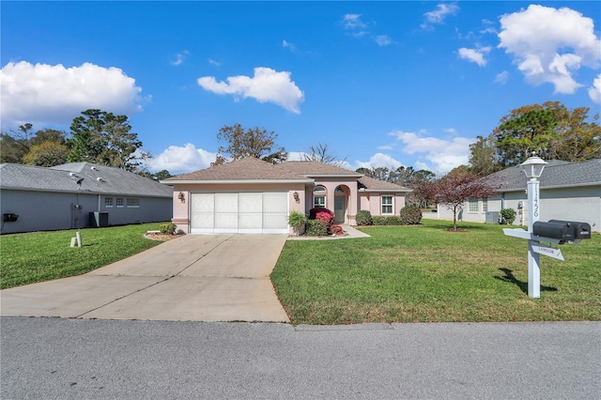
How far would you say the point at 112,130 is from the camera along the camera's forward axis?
4666cm

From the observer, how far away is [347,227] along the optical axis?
806 inches

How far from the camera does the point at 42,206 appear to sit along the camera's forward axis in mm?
18969

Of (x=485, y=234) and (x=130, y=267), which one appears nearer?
(x=130, y=267)

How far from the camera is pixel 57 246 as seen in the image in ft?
38.9

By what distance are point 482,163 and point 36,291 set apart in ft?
163

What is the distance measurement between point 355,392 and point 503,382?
144 centimetres

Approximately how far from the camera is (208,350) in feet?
12.2

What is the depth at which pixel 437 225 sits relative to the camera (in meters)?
22.1

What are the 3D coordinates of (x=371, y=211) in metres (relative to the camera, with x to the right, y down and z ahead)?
(5.39, 0.89, 24.06)

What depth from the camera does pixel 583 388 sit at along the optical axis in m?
2.89

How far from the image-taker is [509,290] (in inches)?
237

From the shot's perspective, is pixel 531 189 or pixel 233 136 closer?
pixel 531 189

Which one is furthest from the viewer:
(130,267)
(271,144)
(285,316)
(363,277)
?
(271,144)

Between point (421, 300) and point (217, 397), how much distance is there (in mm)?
3808

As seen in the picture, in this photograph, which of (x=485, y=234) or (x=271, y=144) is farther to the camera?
(x=271, y=144)

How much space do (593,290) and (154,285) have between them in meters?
8.84

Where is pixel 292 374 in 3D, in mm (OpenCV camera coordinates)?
(-80, 1738, 3158)

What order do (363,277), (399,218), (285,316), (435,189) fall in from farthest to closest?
(399,218) → (435,189) → (363,277) → (285,316)

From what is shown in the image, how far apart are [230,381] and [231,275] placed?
5.15 metres

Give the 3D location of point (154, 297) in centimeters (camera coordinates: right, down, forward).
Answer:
(-281, 187, 609)

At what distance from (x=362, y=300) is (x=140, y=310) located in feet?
12.2

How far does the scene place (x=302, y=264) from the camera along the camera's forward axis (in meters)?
8.81
